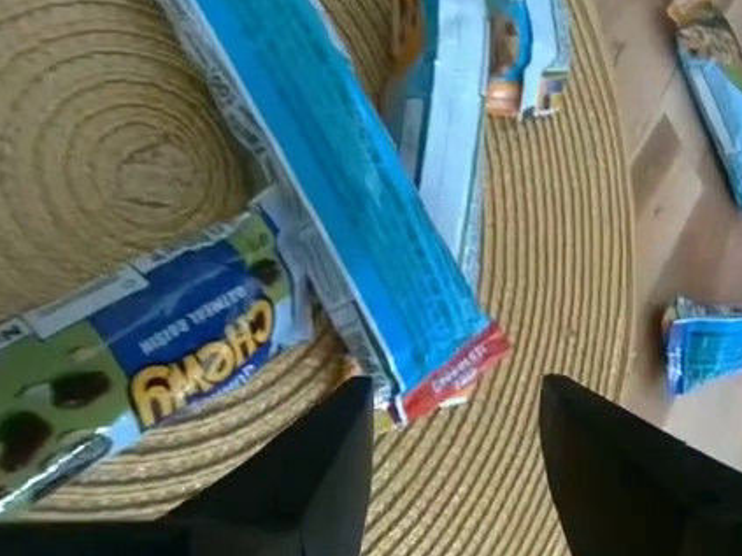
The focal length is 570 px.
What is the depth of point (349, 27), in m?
0.157
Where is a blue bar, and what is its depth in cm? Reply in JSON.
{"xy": [341, 176], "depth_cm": 12.8}
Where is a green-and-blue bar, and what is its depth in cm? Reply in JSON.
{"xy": [95, 404], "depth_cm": 10.4}
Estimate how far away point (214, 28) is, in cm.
12.0
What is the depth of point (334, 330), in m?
0.149
